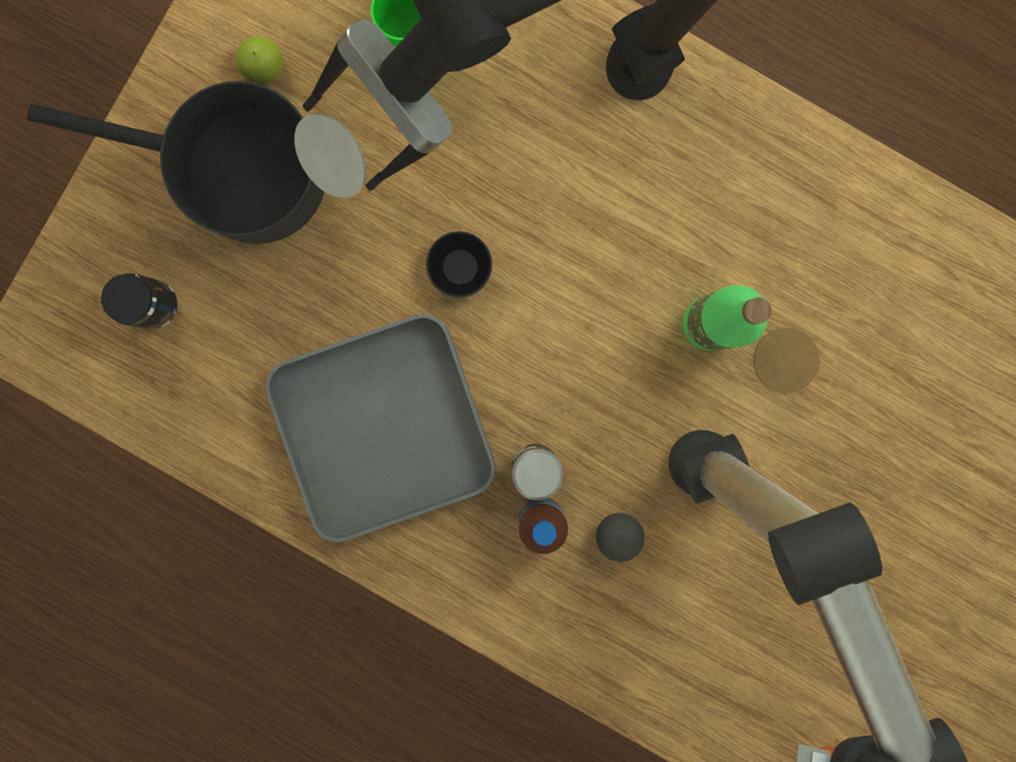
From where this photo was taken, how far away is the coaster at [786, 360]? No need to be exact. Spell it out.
One hundred fifty-six centimetres.
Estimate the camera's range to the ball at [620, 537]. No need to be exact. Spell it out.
One hundred forty-nine centimetres.
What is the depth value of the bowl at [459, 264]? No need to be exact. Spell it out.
One hundred fifty-six centimetres.
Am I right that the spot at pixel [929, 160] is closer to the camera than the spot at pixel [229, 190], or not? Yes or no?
No.
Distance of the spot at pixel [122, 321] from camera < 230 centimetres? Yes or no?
Yes.
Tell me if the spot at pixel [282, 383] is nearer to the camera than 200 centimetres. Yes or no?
Yes.
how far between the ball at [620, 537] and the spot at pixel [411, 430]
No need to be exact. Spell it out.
Thirty-two centimetres.
